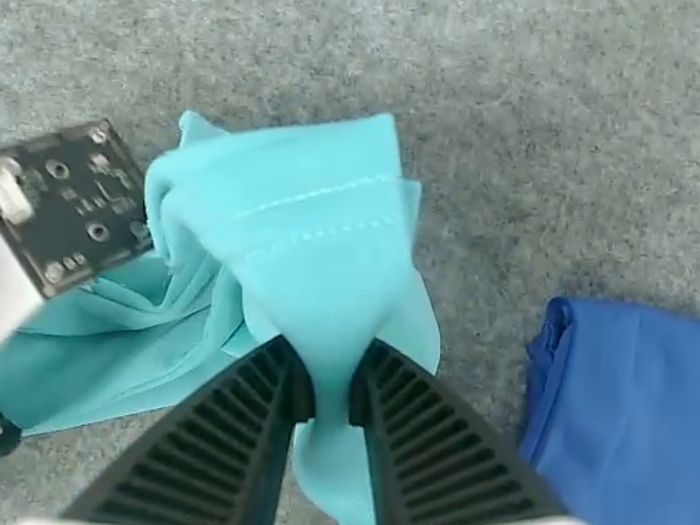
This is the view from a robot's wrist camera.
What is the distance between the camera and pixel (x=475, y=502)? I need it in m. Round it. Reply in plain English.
The camera sees pixel (x=475, y=502) at a depth of 0.09 m.
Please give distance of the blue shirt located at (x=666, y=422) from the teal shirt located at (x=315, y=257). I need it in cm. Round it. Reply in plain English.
distance from the blue shirt located at (x=666, y=422) to the teal shirt located at (x=315, y=257) is roughly 24 cm
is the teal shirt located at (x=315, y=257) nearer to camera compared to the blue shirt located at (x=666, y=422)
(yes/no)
Yes
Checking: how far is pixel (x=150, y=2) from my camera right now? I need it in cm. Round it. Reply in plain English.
The estimated depth of pixel (x=150, y=2) from the camera is 29 cm.
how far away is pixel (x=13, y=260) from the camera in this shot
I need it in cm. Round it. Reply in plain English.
Seen from the camera, pixel (x=13, y=260) lies at a depth of 15 cm.
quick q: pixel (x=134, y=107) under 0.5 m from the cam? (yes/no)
Yes
